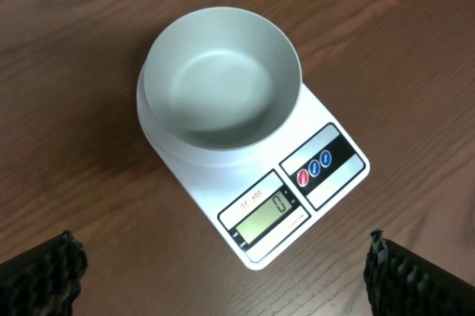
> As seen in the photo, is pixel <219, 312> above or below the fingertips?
Pixel <219, 312> appears below the fingertips in the photo.
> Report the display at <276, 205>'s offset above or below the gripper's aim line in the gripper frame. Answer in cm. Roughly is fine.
It's 9 centimetres down.
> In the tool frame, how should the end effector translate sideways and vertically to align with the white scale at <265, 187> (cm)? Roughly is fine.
It's 3 centimetres right and 8 centimetres down.
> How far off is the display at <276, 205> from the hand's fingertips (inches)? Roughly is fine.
The display at <276, 205> is 7 inches away.
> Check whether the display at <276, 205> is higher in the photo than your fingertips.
Yes.
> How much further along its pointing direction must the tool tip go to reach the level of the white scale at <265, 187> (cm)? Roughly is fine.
16 centimetres or so.
